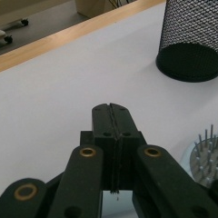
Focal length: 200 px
### What's the depth of the point at (0, 59) in this frame?
35.0 cm

### How far is the point at (145, 24) from me, looking through this camera?
36.7 cm

### Quick one: depth of the point at (77, 202)?
5.0 cm

### Guess how far the point at (24, 53) is from the lens.
36.2 cm

### What distance separates the point at (36, 45) from the point at (53, 37)?
4.0 cm

### Need the closer of the point at (53, 37) and the point at (61, 83) to the camera.
The point at (61, 83)

### Along the viewing direction, how far away is the point at (36, 45)?
37.6 cm

### What's the spatial distance between the point at (77, 202) and the point at (61, 83)?
22.9 cm

